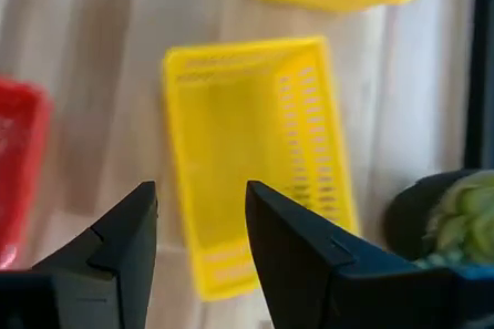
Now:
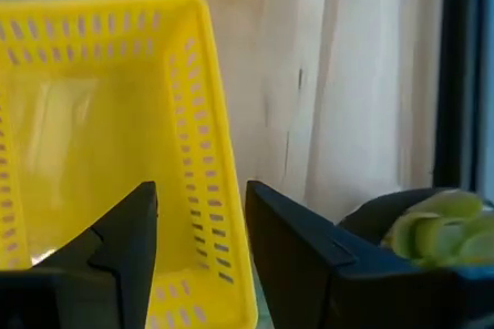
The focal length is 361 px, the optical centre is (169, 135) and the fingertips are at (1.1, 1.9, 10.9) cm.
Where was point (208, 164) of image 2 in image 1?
[320, 153]
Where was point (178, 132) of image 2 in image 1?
[287, 130]
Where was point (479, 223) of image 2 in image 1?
out of view
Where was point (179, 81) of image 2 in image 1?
[292, 94]
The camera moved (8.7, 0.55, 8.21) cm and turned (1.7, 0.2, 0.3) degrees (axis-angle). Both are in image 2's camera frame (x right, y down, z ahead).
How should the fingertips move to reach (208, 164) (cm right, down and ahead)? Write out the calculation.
In image 1: (320, 153)
Lens distortion: small
Corrected for the turn = (320, 153) rotated by (-1.7, -0.2, -0.3) degrees = (319, 163)
Shift in x = 319 − 208 = 111 px
Pixels from centre = 319 − 169 = 150 px
Depth = (focal length × move right − pixels from centre × move ahead) ÷ shift = (361 × 8.7 − 150 × 8.21) ÷ 111 = (3140.7 − 1231.5) ÷ 111 = 1909.2 ÷ 111 = 17.2 cm
Right of the camera = (x − centre x) × depth ÷ focal length = (208 − 169) × 17.2 ÷ 361 = 1.9 cm
Down from the camera = (y − centre y) × depth ÷ focal length = (164 − 135) × 17.2 ÷ 361 = 1.4 cm
Offset = (right, down, depth) − fingertips = (1.9, 1.4, 17.2) − (1.1, 1.9, 10.9) = (0.8, -0.5, 6.3) cm
If I closed now, would that point be between the fingertips? no
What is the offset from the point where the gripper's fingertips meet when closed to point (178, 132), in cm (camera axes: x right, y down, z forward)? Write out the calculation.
In image 1: (287, 130)
Lens distortion: small
Corrected for the turn = (287, 130) rotated by (-1.7, -0.2, -0.3) degrees = (286, 140)
Shift in x = 286 − 178 = 108 px
Pixels from centre = 286 − 169 = 117 px
Depth = (focal length × move right − pixels from centre × move ahead) ÷ shift = (361 × 8.7 − 117 × 8.21) ÷ 108 = (3140.7 − 960.57) ÷ 108 = 2180.13 ÷ 108 = 20.2 cm
Right of the camera = (x − centre x) × depth ÷ focal length = (178 − 169) × 20.2 ÷ 361 = 0.5 cm
Down from the camera = (y − centre y) × depth ÷ focal length = (132 − 135) × 20.2 ÷ 361 = -0.2 cm
Offset = (right, down, depth) − fingertips = (0.5, -0.2, 20.2) − (1.1, 1.9, 10.9) = (-0.6, -2.1, 9.3) cm
If I closed now, would that point be between the fingertips? no
